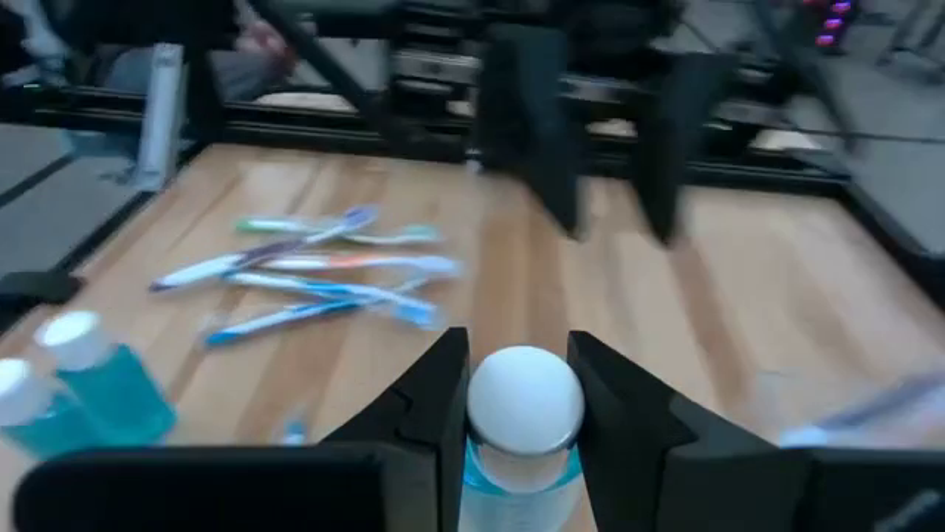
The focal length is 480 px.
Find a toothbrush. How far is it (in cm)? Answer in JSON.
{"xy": [359, 216], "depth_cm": 41.7}
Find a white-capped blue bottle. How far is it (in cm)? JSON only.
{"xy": [104, 371], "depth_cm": 23.8}
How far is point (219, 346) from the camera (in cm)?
33.5
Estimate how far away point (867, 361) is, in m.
0.363
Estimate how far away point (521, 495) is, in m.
0.097
